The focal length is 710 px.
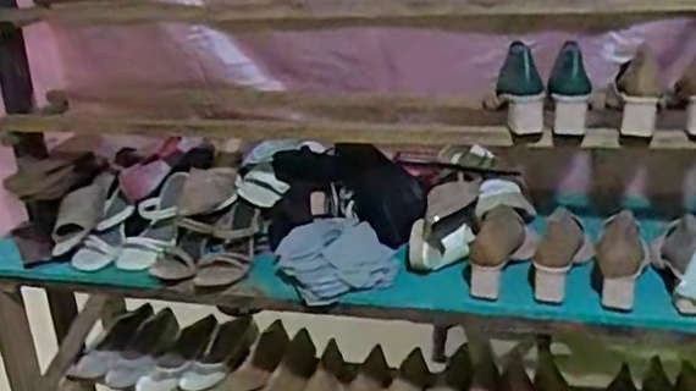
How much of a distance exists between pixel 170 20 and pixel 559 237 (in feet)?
2.76

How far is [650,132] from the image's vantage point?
107.7cm

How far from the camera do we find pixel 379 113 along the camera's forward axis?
140.9 centimetres

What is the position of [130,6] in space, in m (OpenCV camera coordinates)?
(-0.421, -0.365, 1.369)

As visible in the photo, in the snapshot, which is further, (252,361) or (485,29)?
(252,361)

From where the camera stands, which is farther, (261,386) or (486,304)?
(261,386)

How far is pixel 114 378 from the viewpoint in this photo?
1.60 metres

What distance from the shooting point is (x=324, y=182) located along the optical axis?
1.41 meters

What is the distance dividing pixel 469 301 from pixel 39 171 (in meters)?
0.96

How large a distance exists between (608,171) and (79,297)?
115.0 centimetres

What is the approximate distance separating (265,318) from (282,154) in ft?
1.41

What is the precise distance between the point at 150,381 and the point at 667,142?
119.7 centimetres

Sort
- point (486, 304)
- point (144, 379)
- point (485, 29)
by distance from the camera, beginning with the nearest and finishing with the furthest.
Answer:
point (486, 304)
point (485, 29)
point (144, 379)

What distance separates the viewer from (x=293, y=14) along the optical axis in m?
1.23

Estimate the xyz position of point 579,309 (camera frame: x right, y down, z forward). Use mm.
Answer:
(370, 183, 1132)

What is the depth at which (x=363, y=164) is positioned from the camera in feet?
4.47

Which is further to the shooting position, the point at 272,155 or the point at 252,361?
the point at 252,361

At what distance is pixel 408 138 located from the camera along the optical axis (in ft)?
4.19

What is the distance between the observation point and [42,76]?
5.130ft

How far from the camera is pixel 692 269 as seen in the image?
106.6 centimetres

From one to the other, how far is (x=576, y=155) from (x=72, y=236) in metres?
1.02

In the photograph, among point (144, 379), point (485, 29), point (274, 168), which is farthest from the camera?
point (144, 379)

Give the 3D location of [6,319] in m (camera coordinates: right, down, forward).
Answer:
(-0.733, 0.266, 1.519)
